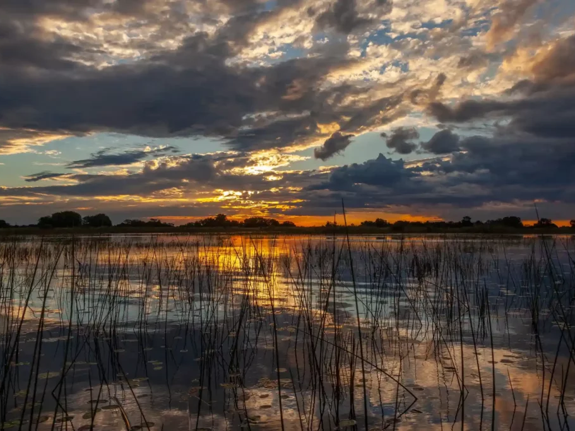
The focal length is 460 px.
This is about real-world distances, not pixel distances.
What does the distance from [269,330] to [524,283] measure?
8.67 metres

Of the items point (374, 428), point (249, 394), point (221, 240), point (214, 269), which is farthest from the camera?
point (221, 240)

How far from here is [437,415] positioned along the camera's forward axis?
4.38 meters

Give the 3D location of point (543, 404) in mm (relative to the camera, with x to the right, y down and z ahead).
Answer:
(2560, 1894, 4664)

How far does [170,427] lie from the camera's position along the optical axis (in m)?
4.09

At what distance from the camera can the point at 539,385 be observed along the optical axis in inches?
203

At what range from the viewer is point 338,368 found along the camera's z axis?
13.2 feet

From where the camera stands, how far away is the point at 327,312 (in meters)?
8.92

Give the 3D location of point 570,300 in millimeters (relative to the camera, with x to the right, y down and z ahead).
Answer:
(5872, 1762, 9689)

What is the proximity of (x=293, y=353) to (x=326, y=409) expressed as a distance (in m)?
1.78

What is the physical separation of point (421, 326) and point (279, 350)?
2.54 metres

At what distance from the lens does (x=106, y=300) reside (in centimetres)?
961

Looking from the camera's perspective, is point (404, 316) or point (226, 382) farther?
point (404, 316)

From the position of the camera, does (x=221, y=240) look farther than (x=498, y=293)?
Yes

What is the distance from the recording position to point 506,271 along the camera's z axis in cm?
1553

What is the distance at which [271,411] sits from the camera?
14.7 ft

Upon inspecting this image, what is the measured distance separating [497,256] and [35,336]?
18113 millimetres

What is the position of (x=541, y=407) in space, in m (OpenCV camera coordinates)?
(2.34, 1.78, 4.29)

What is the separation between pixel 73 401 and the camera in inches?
181

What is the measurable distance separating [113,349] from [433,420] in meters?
4.23

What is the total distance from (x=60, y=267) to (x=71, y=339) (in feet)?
35.5

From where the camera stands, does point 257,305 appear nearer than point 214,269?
Yes

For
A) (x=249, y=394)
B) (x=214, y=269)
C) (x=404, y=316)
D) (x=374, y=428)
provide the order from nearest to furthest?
(x=374, y=428), (x=249, y=394), (x=404, y=316), (x=214, y=269)
